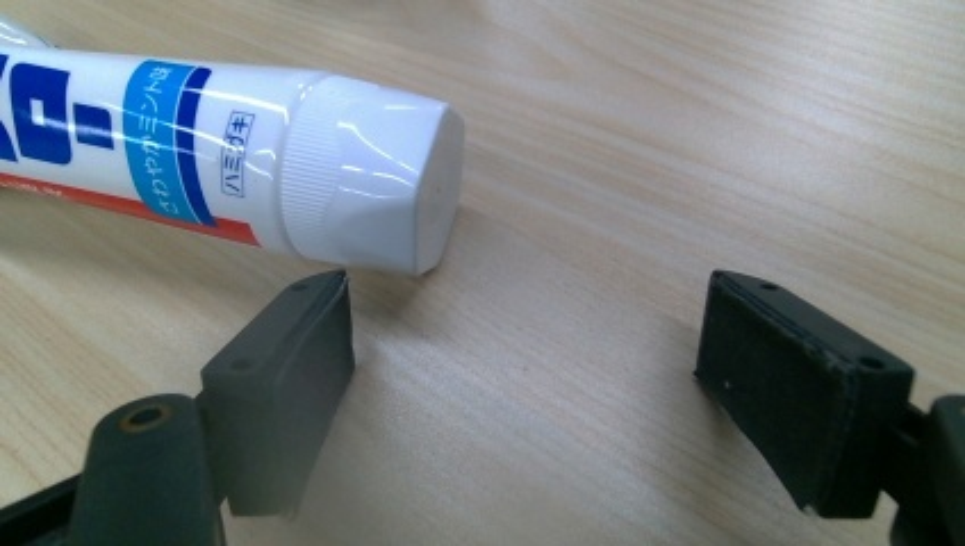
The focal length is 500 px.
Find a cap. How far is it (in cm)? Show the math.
Position in the image: (374, 146)
Edge pixels: (353, 264), (387, 90)
Size in the image = √((387 - 353)² + (264 - 90)²) = 177 px
Actual size ≈ 3.3 cm
Depth = focal length · actual size / size in the image = 500 · 3.3 / 177 = 9.3 cm
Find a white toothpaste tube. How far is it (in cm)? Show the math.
Position in the image: (290, 160)
Edge pixels: (204, 231), (239, 66)
Size in the image = √((239 - 204)² + (231 - 66)²) = 169 px
Actual size ≈ 3.2 cm
Depth = focal length · actual size / size in the image = 500 · 3.2 / 169 = 9.5 cm
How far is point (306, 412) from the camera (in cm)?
7.2
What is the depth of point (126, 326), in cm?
11.2
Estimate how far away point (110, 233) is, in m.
0.12
